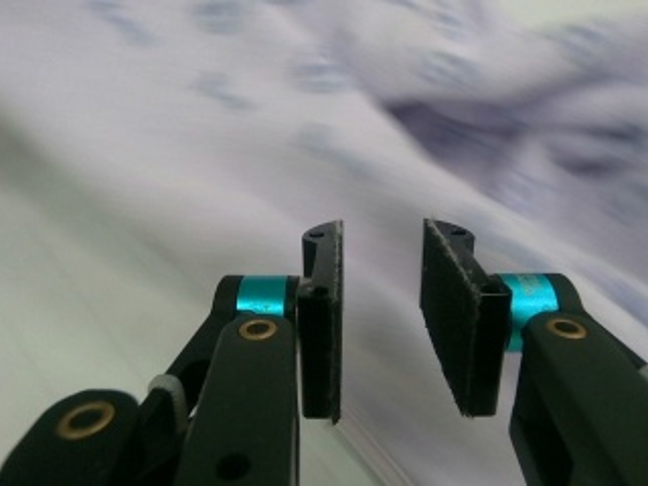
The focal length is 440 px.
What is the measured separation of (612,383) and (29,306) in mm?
186

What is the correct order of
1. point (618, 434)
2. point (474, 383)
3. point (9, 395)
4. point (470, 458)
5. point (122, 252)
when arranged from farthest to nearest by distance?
point (122, 252) → point (9, 395) → point (470, 458) → point (474, 383) → point (618, 434)

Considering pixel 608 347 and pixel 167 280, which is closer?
pixel 608 347

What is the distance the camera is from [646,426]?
0.156ft

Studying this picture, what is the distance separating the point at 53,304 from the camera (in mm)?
168

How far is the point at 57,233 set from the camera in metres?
0.190

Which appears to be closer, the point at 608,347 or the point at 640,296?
the point at 608,347

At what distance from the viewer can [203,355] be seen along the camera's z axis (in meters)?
0.068

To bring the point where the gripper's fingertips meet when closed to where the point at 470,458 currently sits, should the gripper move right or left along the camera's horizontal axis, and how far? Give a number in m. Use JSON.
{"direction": "right", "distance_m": 0.030}

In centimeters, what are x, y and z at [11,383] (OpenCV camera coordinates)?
(-10.5, 4.7, 15.0)

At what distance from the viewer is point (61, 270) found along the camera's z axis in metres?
0.177

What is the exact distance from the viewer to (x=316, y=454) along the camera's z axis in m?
0.128

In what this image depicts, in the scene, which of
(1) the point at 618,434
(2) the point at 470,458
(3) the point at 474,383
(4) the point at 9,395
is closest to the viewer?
(1) the point at 618,434

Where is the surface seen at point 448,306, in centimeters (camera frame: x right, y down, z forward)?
(2.4, 1.2, 8.4)

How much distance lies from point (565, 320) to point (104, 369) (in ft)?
0.466

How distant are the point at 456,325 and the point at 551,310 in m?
0.016

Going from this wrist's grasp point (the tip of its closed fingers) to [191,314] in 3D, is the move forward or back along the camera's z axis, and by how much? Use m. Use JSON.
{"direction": "forward", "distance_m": 0.048}

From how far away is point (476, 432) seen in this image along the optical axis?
12.7 cm

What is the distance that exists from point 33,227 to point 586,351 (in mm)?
211

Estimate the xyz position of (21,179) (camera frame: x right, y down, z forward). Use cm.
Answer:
(-14.5, -3.1, 21.4)

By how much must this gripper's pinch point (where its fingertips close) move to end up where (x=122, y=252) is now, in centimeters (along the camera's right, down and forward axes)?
(-9.4, -0.3, 6.9)

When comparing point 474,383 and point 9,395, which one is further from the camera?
point 9,395

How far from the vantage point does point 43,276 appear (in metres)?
0.176

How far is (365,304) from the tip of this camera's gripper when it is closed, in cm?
4.3

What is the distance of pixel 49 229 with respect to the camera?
19.2 cm

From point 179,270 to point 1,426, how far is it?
7.3 cm

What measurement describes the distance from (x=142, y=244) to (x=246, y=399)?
14.5 centimetres
